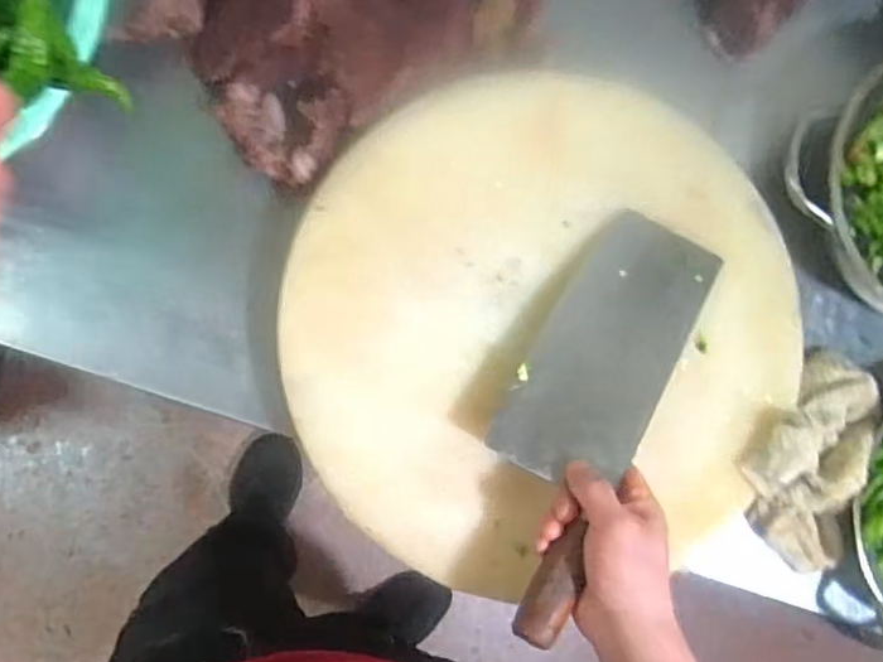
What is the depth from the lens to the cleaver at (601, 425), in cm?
55.5
